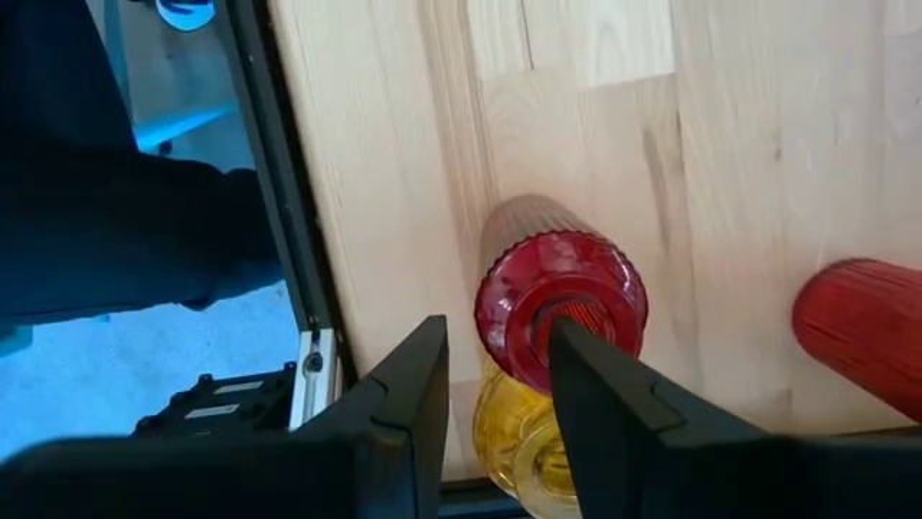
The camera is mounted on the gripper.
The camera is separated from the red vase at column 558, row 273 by 123mm.
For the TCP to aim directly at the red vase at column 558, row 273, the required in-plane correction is 15mm right and 9mm up.
